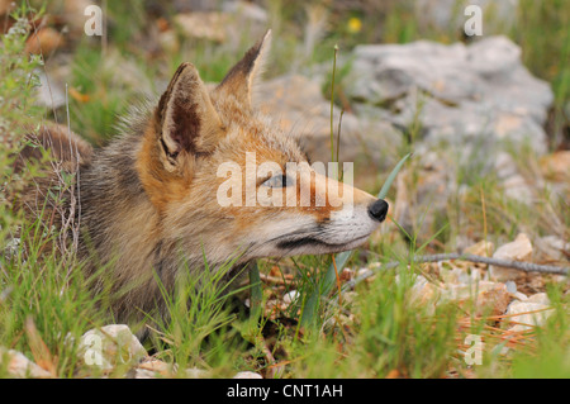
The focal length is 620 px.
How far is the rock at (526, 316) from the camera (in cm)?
335.2
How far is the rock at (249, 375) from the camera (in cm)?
271.0
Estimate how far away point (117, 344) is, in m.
2.711
